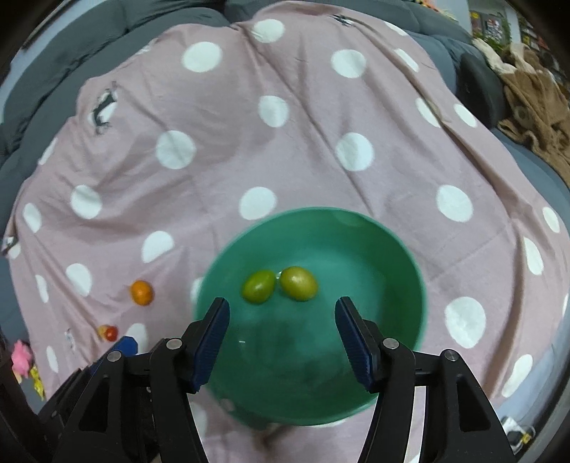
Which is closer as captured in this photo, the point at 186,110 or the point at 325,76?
the point at 186,110

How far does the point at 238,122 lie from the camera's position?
0.343 metres

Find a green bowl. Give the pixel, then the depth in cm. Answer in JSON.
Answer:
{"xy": [392, 249], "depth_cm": 19.0}

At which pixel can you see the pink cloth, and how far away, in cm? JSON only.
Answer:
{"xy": [302, 124], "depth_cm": 36.7}

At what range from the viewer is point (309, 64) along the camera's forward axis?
0.306 m

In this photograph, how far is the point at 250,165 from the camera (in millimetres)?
386

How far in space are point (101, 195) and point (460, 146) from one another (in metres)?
0.647

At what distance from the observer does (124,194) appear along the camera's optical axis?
0.998 feet

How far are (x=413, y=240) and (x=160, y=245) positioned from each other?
421 mm

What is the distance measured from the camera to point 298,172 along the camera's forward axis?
1.255 feet

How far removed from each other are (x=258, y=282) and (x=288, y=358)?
91 mm

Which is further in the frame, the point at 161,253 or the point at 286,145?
the point at 286,145

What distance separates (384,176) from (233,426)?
0.394 metres

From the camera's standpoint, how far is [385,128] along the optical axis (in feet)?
1.023

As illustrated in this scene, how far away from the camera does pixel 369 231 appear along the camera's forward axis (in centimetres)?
21.0

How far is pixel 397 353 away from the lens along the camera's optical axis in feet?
0.219

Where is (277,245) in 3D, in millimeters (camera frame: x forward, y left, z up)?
(259, 7, -2)

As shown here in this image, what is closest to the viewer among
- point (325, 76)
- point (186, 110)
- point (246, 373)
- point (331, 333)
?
point (246, 373)

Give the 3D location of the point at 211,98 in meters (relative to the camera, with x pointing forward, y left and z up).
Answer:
(0.296, 0.122, 0.244)
